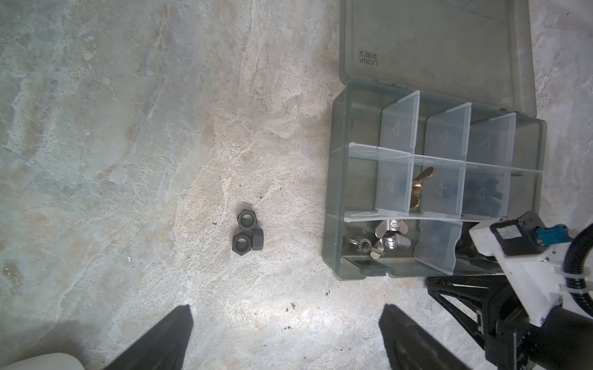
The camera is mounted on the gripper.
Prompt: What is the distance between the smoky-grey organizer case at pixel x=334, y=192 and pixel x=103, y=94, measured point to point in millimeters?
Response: 251 mm

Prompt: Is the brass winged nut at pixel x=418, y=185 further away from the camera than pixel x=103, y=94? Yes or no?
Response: yes

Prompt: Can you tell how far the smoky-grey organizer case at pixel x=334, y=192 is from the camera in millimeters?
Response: 238 mm

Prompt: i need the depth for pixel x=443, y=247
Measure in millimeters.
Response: 255 mm

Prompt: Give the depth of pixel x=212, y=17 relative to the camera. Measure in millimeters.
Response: 222 mm

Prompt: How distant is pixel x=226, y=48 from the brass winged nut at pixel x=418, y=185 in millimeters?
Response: 288 mm

